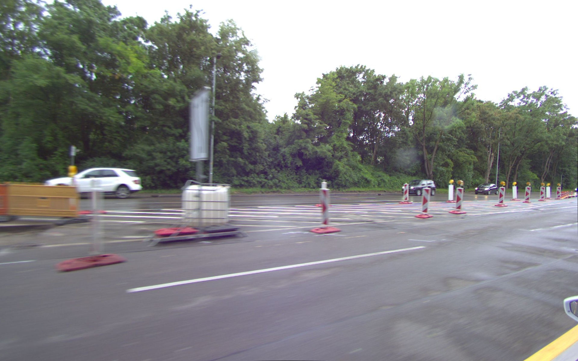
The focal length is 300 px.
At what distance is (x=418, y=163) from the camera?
40.9m

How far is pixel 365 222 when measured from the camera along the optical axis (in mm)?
10343

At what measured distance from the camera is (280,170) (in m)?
28.6

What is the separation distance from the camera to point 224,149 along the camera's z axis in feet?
79.6

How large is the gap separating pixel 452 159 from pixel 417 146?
1242cm

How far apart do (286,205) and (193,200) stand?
709cm

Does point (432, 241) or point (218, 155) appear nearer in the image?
point (432, 241)

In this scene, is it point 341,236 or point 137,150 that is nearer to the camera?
point 341,236

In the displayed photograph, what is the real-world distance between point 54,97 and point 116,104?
12.2 feet

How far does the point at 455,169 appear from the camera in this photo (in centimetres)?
4335

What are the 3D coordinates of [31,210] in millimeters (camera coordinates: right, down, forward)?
(-7962, 814, 9082)

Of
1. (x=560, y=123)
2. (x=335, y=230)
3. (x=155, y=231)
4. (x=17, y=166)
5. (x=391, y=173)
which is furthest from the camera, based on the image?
(x=560, y=123)

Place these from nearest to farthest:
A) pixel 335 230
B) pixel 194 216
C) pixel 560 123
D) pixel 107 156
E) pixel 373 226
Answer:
pixel 194 216, pixel 335 230, pixel 373 226, pixel 107 156, pixel 560 123

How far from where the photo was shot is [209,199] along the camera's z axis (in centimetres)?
795

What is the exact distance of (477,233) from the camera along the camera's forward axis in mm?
8741

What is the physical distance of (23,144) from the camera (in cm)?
1843

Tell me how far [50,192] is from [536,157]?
82.5m

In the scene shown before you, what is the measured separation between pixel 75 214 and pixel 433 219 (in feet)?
41.1

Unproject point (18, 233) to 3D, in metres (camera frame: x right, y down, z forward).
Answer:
(-7.16, 1.29, 7.78)

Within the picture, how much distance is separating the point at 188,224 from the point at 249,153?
18.5 m

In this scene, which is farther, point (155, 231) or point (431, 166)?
point (431, 166)

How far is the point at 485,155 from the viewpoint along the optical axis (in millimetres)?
46797

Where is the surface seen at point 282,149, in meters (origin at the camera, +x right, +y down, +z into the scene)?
(-0.80, -3.03, 28.23)
